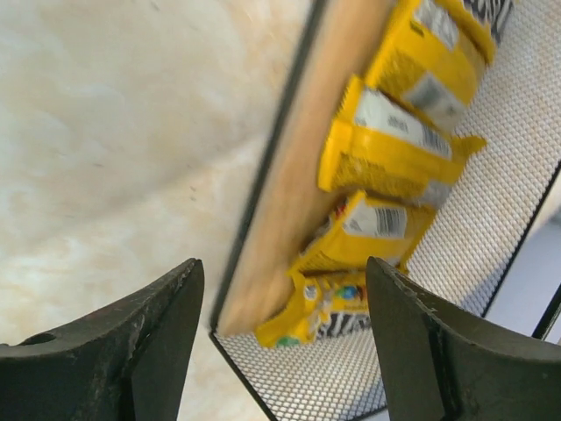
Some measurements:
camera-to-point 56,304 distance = 19 centimeters
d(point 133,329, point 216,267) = 15 centimeters
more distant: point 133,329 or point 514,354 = point 133,329
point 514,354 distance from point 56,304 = 19 centimeters
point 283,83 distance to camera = 21 centimeters
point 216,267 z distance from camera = 23 centimeters
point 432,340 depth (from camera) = 8 centimeters
